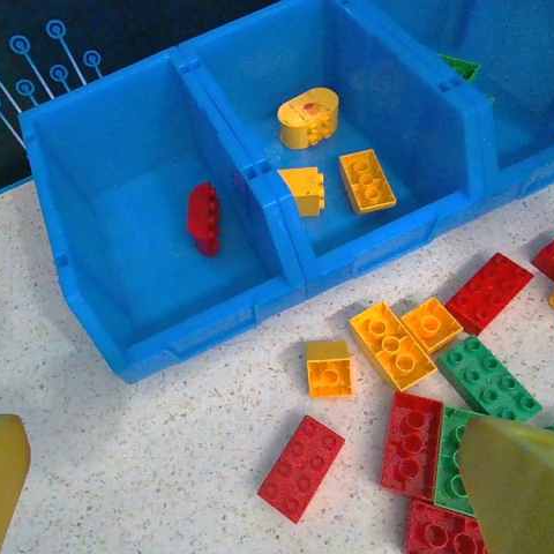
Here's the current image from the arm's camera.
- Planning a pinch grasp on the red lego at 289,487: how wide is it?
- 3.1 cm
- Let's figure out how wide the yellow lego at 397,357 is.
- 3.6 cm
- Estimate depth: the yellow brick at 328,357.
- 32.5 cm
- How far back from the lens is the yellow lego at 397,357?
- 33.0 cm
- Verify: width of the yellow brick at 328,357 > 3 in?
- No
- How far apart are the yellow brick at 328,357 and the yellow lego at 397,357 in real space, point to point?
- 5.3 cm
